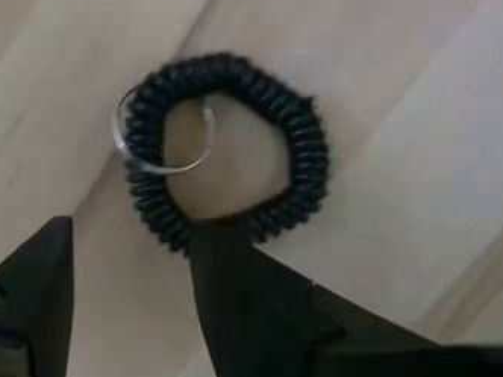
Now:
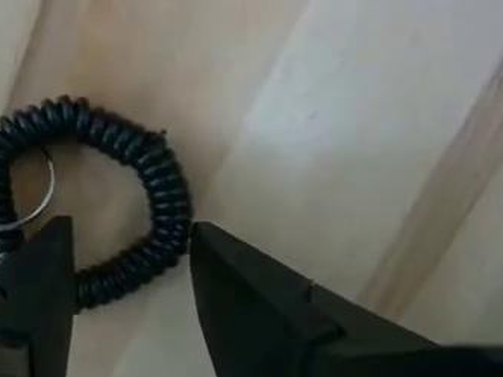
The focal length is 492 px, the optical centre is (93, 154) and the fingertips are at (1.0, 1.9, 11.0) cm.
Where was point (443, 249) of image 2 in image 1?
out of view
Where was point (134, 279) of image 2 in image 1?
[264, 231]
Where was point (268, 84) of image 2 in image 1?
[428, 69]
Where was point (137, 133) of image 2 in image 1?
[292, 97]
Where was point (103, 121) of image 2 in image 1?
[264, 81]
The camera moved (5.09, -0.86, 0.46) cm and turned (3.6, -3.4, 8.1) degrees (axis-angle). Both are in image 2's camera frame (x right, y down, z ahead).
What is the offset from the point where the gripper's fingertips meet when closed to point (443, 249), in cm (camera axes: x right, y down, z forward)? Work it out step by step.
Match in image 1: out of view, so can't triangulate
Estimated depth ≈ 12.7 cm
Right of the camera ≈ 9.2 cm
Down from the camera ≈ 2.5 cm
From the fingertips = (right, down, depth) - fingertips = (9.2, 2.5, 12.7) - (1.0, 1.9, 11.0) = (8.2, 0.6, 1.7) cm
Would closing now pinch that exact spot? no
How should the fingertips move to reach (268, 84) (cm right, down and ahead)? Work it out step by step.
Match in image 1: (428, 69)
Lens distortion: small
Corrected for the turn = (428, 69) rotated by (-3.6, 3.4, -8.1) degrees = (454, 48)
Parallax in x = 454 - 268 = 186 px
Pixels from centre = 454 - 93 = 361 px
Depth = (focal length × move right - pixels from centre × move ahead) / parallax = (492 × 5.09 - 361 × 0.46) / 186 = (2504.28 - 166.06) / 186 = 2338.22 / 186 = 12.6 cm
Right of the camera = (x - centre x) × depth / focal length = (268 - 93) × 12.6 / 492 = 4.5 cm
Down from the camera = (y - centre y) × depth / focal length = (84 - 154) × 12.6 / 492 = -1.8 cm
From the fingertips = (right, down, depth) - fingertips = (4.5, -1.8, 12.6) - (1.0, 1.9, 11.0) = (3.5, -3.7, 1.6) cm
Would closing now pinch that exact spot? no
